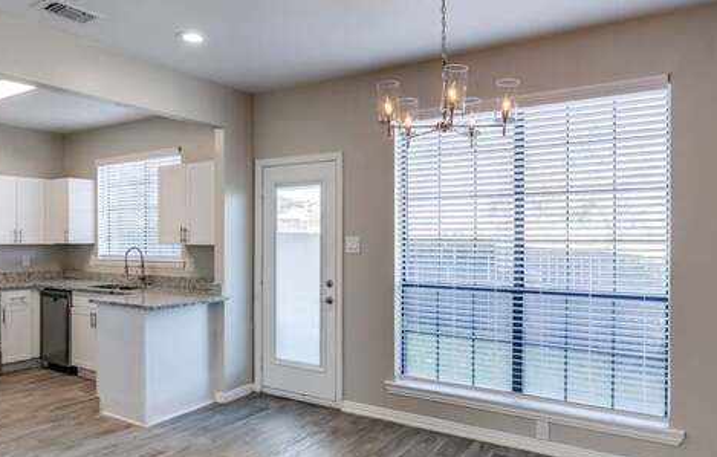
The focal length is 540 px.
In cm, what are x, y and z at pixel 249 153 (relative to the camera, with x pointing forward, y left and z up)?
(491, 99, 68)

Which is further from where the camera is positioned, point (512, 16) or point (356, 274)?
point (356, 274)

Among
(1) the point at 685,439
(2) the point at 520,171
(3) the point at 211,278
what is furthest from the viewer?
(3) the point at 211,278

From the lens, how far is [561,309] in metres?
3.51

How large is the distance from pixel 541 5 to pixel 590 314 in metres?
1.89

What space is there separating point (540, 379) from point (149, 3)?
11.0ft

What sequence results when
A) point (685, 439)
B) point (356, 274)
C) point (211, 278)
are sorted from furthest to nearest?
point (211, 278) → point (356, 274) → point (685, 439)

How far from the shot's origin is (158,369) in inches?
161

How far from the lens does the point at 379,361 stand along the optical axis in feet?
13.8

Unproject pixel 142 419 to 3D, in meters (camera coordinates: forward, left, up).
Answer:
(3.98, 1.62, -1.44)

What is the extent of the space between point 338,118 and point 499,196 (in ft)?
4.91

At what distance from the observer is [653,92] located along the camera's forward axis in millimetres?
3239

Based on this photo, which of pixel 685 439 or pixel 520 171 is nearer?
pixel 685 439

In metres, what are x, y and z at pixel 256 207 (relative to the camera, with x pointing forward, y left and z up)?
(4.90, 0.94, 0.19)

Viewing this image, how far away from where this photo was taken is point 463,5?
308 centimetres

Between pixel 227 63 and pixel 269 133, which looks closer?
pixel 227 63

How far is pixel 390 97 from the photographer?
2514mm

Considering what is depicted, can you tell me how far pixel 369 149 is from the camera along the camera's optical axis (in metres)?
4.28

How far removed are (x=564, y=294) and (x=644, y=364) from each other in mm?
609

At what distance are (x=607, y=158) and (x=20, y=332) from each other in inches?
230

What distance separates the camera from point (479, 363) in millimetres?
3818

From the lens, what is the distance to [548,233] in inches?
140

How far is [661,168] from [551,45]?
106 centimetres
